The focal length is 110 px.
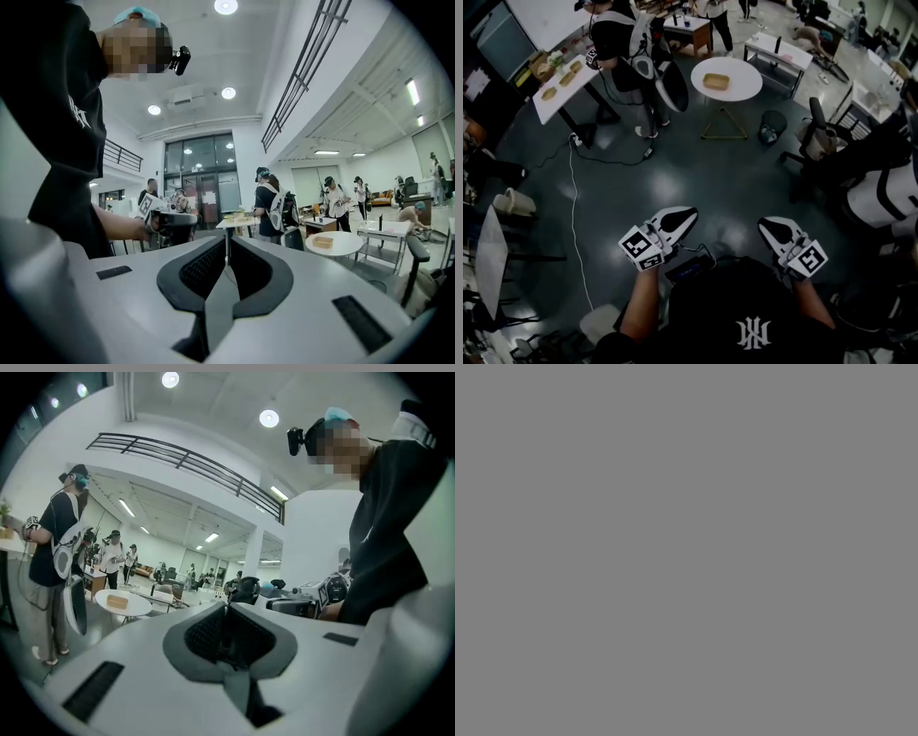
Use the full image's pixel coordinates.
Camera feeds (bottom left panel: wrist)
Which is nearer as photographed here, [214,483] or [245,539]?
[214,483]

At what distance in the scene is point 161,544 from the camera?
17.778 feet

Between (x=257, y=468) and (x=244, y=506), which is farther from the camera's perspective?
(x=257, y=468)

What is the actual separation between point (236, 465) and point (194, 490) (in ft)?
6.321

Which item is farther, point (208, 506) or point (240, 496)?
point (240, 496)

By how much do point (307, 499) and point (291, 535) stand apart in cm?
115.9

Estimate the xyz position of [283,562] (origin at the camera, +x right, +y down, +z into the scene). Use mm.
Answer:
(1426, 236, 2569)

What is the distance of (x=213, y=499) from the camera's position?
6.500ft

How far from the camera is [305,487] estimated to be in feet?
12.097

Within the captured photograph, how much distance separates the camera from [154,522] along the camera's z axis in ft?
14.322

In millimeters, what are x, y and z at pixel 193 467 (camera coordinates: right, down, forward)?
(-795, -2014, 2082)

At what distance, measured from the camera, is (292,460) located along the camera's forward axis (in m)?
2.960

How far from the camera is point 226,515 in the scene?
227.2 centimetres

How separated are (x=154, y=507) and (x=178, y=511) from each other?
937 mm

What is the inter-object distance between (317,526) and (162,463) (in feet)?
11.836

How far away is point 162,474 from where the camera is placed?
1581 mm

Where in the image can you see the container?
(117, 601)

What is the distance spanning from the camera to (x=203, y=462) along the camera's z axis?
7.182 ft
